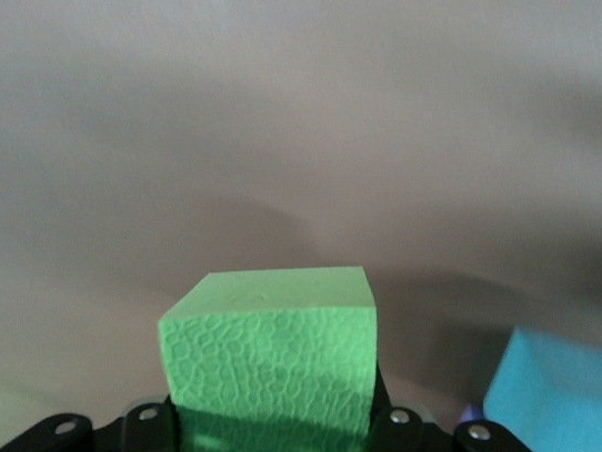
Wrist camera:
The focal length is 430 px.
The camera is separated from the surface at (584, 117) by 21.6 centimeters.
The surface at (98, 179) and the surface at (531, 116) sit about 25.7 centimeters from each other.
The camera is separated from the surface at (531, 116) by 22.0 centimeters.
distance from the surface at (114, 127) to the surface at (232, 192) is roughly 8.2 centimeters
From where the picture was taken, the surface at (74, 21) is about 25.0 centimeters away.
The distance from the camera to the surface at (277, 51) is 23.4 centimeters.
